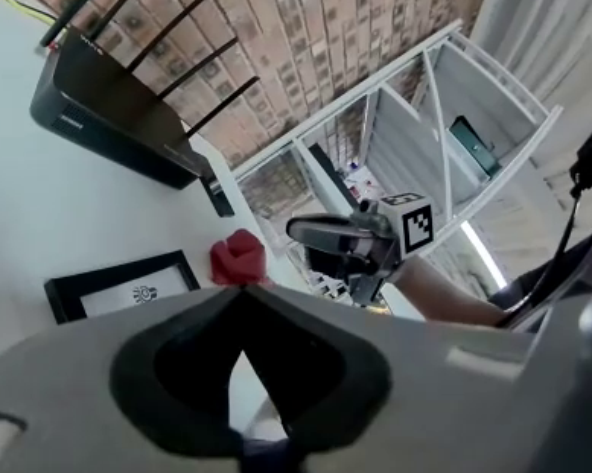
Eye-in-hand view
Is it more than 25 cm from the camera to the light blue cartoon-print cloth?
I don't see any light blue cartoon-print cloth in this image.

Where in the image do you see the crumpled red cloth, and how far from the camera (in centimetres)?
239,259, 33 cm

